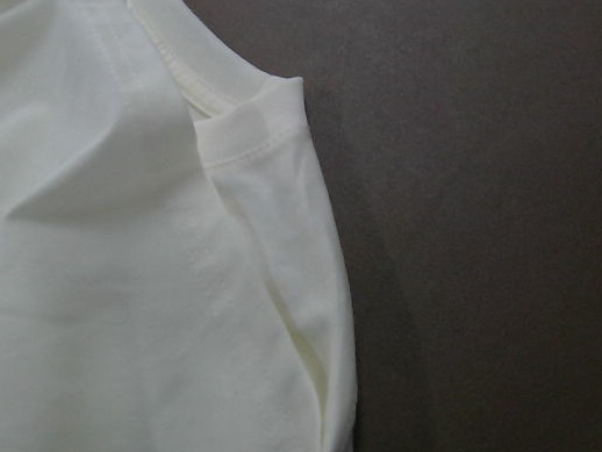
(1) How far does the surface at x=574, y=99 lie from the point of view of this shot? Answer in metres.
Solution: 0.193
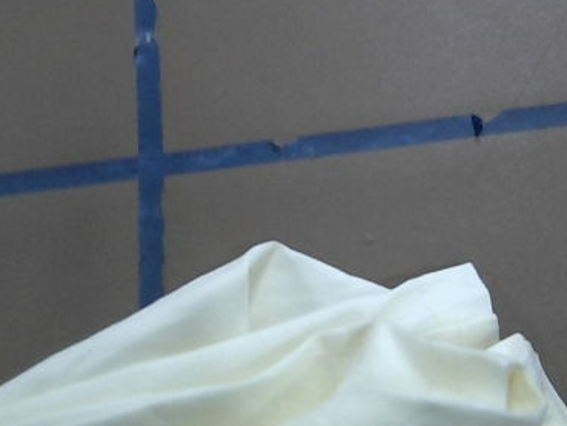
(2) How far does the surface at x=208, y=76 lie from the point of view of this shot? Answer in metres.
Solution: 0.292
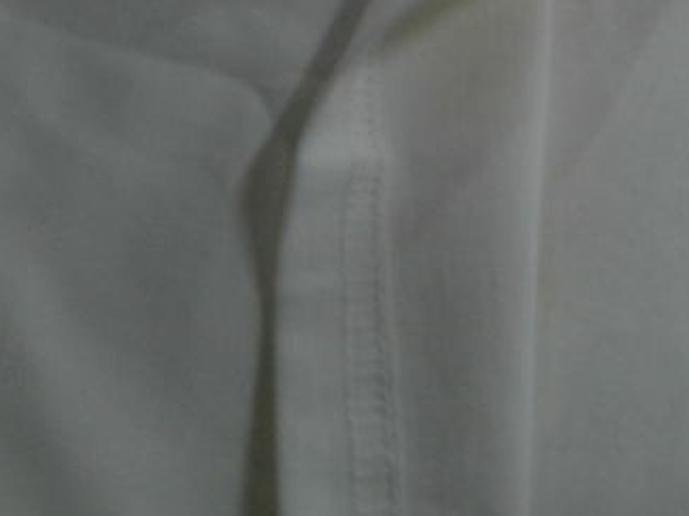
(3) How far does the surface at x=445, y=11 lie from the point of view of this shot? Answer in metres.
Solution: 0.193
